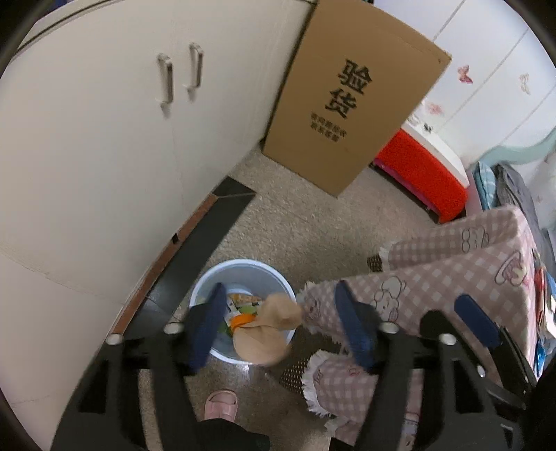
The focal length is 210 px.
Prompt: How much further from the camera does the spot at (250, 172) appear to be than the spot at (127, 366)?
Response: Around 86.5 cm deeper.

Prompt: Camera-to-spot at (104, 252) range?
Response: I'd estimate 32.8 cm.

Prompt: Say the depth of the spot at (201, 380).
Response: Depth: 54.0 cm.

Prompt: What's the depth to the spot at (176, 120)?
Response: 34.0 cm.

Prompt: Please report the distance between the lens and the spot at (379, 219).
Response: Around 104.0 cm.

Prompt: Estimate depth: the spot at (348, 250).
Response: Maybe 89.9 cm.

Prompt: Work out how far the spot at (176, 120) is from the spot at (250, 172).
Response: Around 58.7 cm.

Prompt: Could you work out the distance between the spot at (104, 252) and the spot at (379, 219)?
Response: Approximately 114.0 cm.

